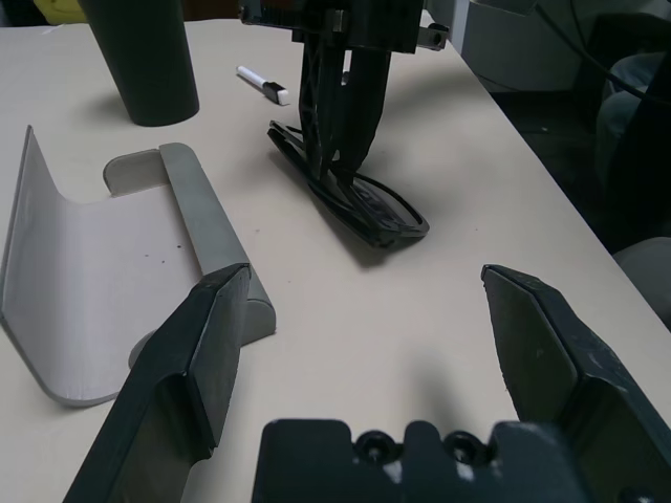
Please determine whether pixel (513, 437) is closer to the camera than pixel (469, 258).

yes

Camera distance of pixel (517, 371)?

3.9 inches

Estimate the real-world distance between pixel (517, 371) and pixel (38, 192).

9.0 inches

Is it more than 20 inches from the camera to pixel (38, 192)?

no

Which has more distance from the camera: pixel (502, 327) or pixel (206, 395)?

pixel (502, 327)

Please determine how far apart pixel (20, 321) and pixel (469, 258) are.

7.3 inches

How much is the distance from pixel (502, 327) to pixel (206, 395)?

3.0 inches

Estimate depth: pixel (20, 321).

5.3 inches

